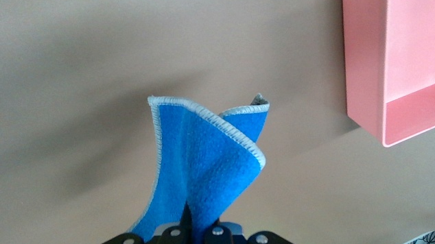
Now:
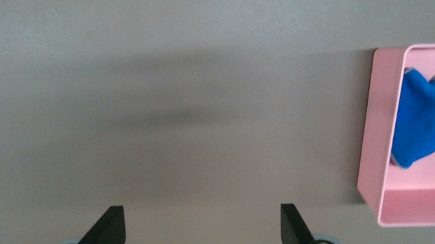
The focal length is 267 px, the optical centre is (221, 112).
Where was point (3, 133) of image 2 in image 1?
out of view
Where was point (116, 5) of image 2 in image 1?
out of view
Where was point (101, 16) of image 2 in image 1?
out of view
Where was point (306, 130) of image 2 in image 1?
[284, 71]
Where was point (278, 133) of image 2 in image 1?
[255, 84]
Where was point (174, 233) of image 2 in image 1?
hidden
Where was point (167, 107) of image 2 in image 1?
[110, 98]
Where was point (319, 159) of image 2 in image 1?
[304, 98]
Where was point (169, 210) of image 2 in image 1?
hidden
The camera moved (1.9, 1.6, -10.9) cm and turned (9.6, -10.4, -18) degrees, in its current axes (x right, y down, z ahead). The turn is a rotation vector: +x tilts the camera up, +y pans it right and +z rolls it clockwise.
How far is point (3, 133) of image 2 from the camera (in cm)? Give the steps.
Same point in image 1: out of view, so can't triangulate
Estimated depth ≈ 54.5 cm
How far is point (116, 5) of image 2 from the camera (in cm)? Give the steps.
Same point in image 1: out of view, so can't triangulate
Estimated depth ≈ 47.3 cm
